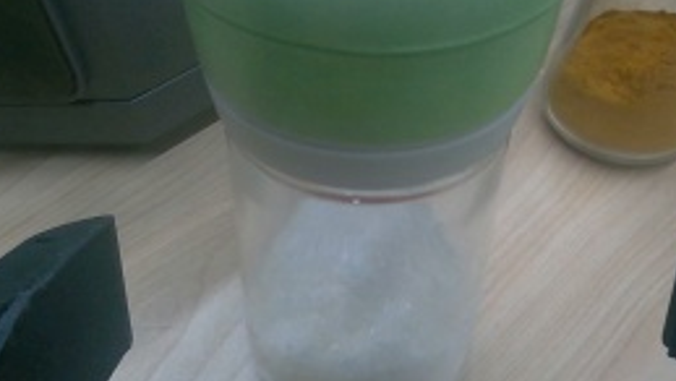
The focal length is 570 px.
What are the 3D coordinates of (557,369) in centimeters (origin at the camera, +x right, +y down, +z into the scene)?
(6.4, 5.2, 15.9)

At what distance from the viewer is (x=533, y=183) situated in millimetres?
198

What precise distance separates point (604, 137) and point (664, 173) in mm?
26

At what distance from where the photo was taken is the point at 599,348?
0.162 meters

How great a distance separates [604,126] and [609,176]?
18mm

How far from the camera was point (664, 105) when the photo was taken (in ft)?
0.624

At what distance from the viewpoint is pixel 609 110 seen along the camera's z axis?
197 millimetres

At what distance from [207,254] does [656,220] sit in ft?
0.496

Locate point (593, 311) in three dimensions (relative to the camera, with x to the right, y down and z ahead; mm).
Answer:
(79, 37, 169)

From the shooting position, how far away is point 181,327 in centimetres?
16.9

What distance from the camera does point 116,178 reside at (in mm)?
207

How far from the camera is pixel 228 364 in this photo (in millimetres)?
163

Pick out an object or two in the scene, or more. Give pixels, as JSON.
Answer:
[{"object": "green-lidded jar", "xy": [364, 183]}]

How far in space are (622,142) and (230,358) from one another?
15.2 cm

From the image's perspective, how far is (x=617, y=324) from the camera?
6.57 inches
